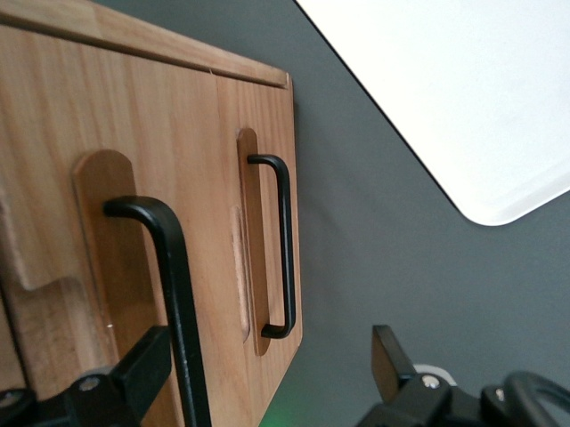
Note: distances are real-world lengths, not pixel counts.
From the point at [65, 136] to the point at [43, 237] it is 4cm.
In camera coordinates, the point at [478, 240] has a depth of 36cm.
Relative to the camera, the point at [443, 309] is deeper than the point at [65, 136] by 26cm.
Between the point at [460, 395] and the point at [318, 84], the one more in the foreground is the point at [460, 395].
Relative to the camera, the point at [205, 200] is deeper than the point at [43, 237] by 10cm.
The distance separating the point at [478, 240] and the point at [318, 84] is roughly 24cm.
